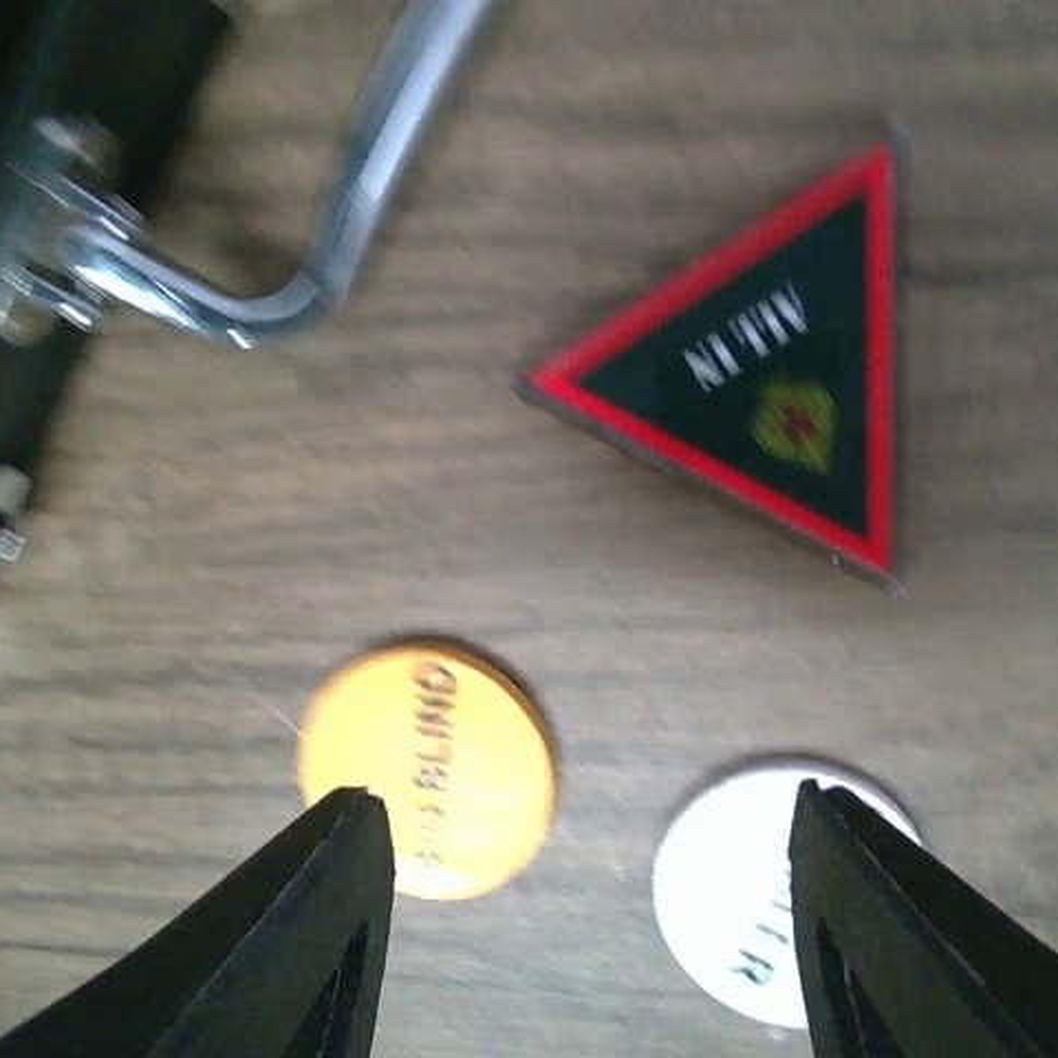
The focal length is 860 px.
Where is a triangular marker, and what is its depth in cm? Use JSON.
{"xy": [748, 375], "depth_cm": 12.7}
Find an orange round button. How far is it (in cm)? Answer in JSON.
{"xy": [426, 726], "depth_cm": 15.3}
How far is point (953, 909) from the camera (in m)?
0.062
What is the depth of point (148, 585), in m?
0.163
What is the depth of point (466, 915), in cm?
16.1
